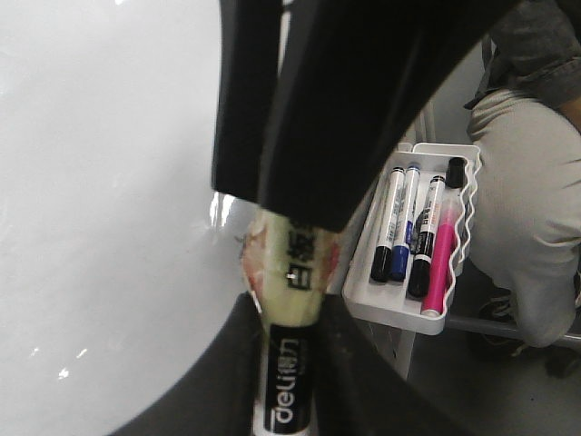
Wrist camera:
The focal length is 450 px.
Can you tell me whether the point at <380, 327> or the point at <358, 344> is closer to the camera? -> point at <358, 344>
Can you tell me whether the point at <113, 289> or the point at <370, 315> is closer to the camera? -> point at <113, 289>
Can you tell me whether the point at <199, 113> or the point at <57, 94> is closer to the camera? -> point at <57, 94>
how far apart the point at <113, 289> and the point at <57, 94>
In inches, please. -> 3.7
